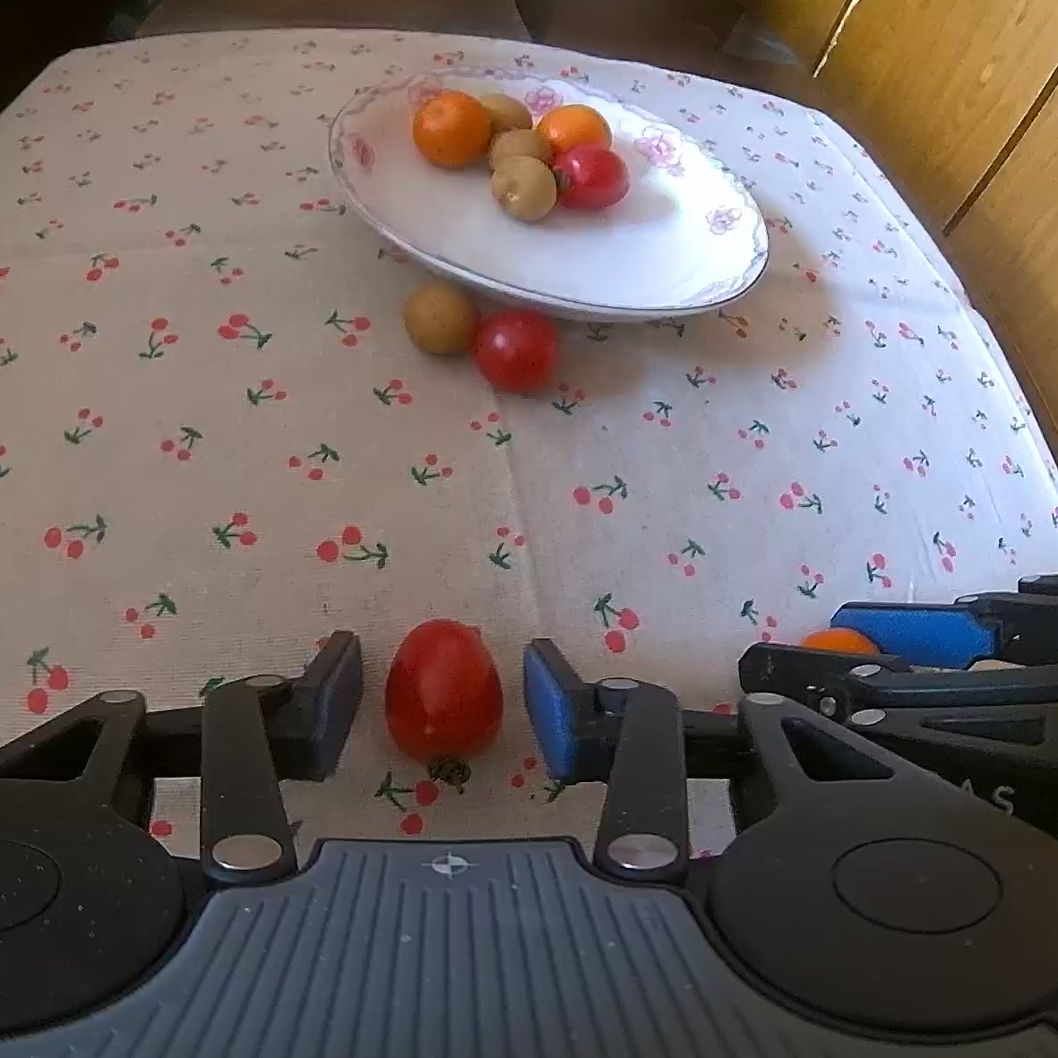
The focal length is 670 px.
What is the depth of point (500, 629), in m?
0.181
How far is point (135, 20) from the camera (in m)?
0.567
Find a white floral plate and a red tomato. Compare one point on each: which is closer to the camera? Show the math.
White floral plate: at (686, 243), depth: about 26.6 cm
Red tomato: at (442, 683), depth: about 13.9 cm
Depths: 13.9 < 26.6
Answer: red tomato
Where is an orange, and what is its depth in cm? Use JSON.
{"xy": [452, 122], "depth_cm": 25.2}
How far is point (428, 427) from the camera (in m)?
0.210
